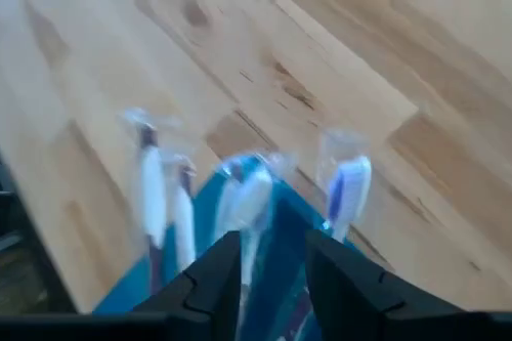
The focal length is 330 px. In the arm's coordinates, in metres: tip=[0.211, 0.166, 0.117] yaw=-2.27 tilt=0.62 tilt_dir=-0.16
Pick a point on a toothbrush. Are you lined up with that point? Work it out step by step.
Toothbrush: at (352, 178)
Spot straight below the gripper: (327, 239)
Error right in the picture ~ 0.022 m
Error up in the picture ~ 0.028 m
Picture right, in the arm's axes = (cos(yaw), sin(yaw)) = (cos(-2.27), sin(-2.27)) = (-0.644, -0.765)
Picture up, in the arm's axes = (-sin(yaw), cos(yaw)) = (0.765, -0.644)
Move = error right * picture right + error up * picture up = 0.022 * (-0.644, -0.765) + 0.028 * (0.765, -0.644) = (0.007, -0.035) m
Target = tip + move = (0.211, 0.166) + (0.007, -0.035) = (0.218, 0.131) m
Length of the move = sqrt(0.007**2 + (-0.035)**2) = 0.036 m
Lined up (within 0.02 m)? 0.036 >= 0.02, so no
